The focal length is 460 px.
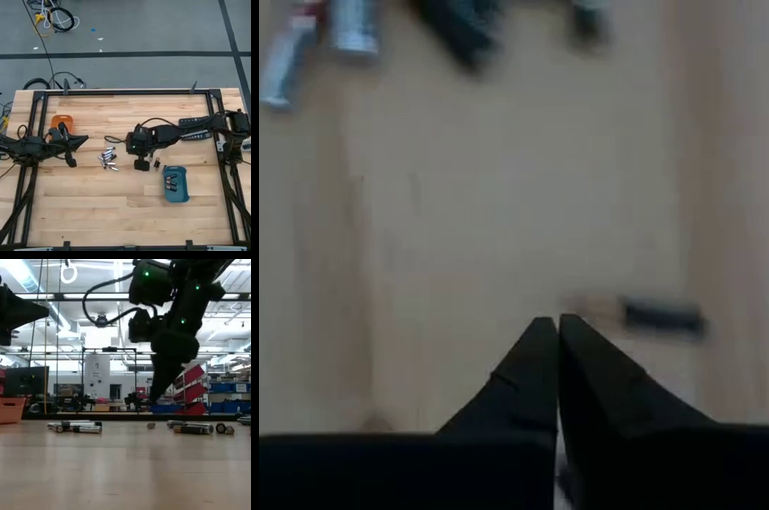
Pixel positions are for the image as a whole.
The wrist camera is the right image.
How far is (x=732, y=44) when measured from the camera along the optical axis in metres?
0.17

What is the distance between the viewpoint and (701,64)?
16.9 cm

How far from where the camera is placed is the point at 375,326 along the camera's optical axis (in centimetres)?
15.0

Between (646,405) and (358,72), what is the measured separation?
140mm

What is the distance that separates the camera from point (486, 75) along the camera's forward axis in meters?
0.16

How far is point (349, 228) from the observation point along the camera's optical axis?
15.1cm

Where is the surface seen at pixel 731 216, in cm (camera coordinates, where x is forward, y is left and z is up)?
(16.8, -7.8, 1.4)

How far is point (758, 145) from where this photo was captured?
0.17 metres

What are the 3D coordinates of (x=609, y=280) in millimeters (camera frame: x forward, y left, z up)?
(161, -33, -9)

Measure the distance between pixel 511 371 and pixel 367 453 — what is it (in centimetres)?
4.2

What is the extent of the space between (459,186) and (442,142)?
1.6 centimetres

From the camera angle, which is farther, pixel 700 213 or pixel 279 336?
pixel 700 213

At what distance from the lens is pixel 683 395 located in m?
0.16

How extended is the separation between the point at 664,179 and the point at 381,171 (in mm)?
98

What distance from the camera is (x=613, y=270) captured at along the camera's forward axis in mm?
161

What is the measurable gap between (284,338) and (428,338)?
4.6cm

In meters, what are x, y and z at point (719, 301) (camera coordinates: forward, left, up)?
(0.166, -0.072, -0.016)

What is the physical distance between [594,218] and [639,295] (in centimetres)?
3.1

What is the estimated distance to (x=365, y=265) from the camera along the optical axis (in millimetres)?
151

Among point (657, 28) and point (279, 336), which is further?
point (657, 28)
